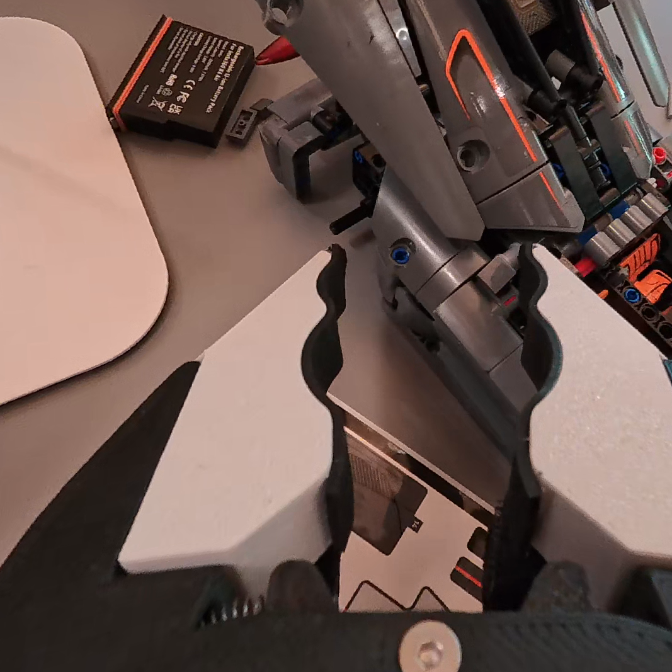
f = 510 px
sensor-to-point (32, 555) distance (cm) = 7.2
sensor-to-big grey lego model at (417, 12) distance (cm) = 11.9
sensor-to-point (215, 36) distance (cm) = 22.6
